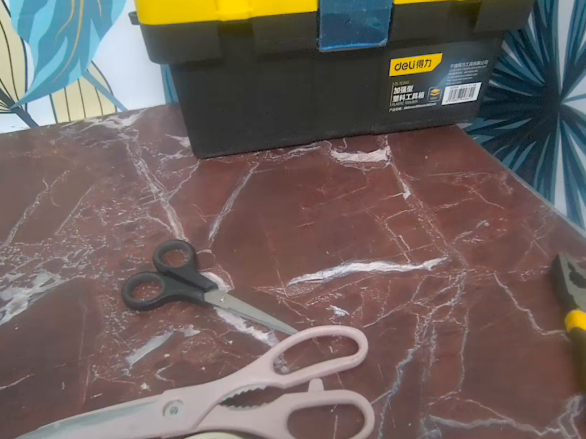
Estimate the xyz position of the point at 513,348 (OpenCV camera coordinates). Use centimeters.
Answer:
(15.0, 8.2, 24.9)

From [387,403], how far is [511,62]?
0.388m

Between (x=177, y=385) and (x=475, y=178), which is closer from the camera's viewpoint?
(x=177, y=385)

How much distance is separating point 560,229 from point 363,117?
0.702 ft

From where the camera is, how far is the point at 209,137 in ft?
1.326

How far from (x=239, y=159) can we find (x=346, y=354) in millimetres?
240

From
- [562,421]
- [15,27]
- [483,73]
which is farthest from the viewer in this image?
[15,27]

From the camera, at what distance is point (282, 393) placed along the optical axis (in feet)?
0.769

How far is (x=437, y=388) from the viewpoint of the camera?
0.762ft

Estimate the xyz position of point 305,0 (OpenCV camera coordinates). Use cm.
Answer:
(1.1, -16.7, 32.8)

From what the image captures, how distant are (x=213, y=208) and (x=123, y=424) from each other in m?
0.192

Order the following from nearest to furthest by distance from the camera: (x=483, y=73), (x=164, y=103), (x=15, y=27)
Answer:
(x=483, y=73)
(x=15, y=27)
(x=164, y=103)

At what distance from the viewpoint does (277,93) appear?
1.262 ft

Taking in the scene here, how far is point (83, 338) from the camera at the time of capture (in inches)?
10.68

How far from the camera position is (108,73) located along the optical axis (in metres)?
0.515

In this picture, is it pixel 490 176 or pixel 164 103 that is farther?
pixel 164 103

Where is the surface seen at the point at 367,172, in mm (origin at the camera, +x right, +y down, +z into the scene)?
(76, -44, 396)

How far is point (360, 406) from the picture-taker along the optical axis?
0.730ft

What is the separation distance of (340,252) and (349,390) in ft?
0.367

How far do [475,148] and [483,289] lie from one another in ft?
0.621

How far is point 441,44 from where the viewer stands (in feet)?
1.249

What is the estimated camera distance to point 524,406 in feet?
0.724

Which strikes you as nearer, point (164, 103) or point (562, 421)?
point (562, 421)
